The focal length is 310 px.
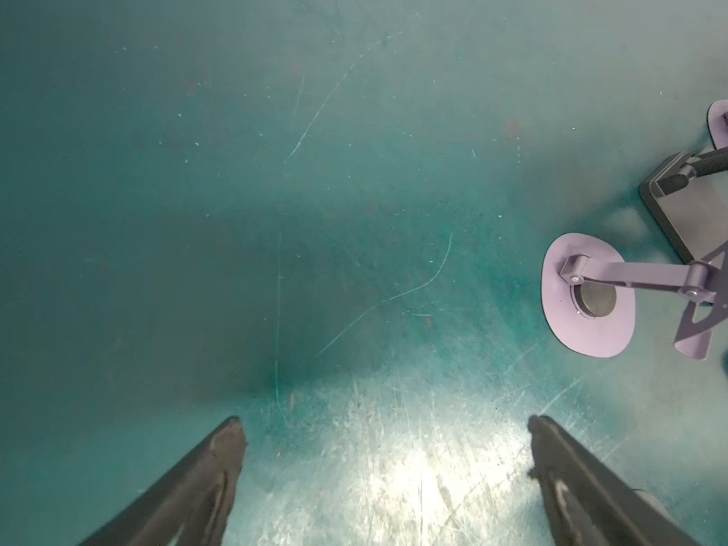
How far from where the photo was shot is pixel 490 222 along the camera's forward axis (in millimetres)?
207

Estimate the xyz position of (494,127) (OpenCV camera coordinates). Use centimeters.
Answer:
(9.8, -10.2, 22.1)

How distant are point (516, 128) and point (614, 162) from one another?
95 millimetres

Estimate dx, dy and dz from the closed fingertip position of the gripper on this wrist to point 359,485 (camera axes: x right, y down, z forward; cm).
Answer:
(-0.9, 5.6, 7.1)

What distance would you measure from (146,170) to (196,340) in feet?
0.289

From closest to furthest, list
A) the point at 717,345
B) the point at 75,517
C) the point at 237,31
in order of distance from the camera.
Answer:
the point at 75,517
the point at 237,31
the point at 717,345

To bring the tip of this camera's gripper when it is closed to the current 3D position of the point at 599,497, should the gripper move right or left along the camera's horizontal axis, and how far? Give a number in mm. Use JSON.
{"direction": "right", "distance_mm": 44}

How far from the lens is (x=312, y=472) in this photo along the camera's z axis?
163 millimetres

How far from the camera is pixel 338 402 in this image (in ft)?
0.559

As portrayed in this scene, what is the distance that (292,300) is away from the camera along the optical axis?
6.87 inches

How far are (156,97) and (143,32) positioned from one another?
0.038 m

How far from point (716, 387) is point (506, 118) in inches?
10.19

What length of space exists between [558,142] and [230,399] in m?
0.278

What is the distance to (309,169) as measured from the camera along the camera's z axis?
188 mm

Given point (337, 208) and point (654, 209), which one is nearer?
point (337, 208)

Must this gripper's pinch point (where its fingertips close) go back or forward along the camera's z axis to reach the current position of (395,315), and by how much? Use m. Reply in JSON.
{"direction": "forward", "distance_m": 0.089}

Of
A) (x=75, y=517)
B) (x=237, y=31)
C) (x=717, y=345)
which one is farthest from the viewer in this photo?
(x=717, y=345)

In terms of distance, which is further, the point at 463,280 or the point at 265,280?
the point at 463,280

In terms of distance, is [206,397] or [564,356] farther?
[564,356]

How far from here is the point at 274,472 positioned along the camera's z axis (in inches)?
6.30

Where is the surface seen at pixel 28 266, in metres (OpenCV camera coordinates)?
(-0.154, -0.003, 0.155)

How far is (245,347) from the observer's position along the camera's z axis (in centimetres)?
16.6

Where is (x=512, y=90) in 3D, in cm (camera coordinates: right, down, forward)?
(11.7, -13.4, 23.0)

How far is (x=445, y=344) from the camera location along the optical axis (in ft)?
0.613

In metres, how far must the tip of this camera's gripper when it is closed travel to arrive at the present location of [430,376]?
0.093

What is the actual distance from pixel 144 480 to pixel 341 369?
0.097m

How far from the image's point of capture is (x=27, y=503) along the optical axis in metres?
0.143
